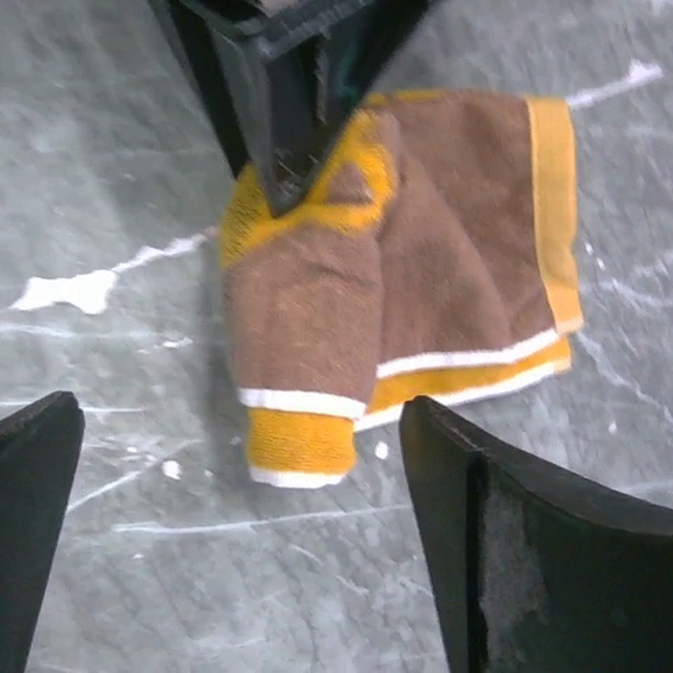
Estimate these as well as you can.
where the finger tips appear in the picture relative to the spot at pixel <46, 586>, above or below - Above.
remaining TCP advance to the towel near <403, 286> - 92 mm.
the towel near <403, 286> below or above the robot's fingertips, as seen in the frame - Above.
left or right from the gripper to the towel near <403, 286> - Right.
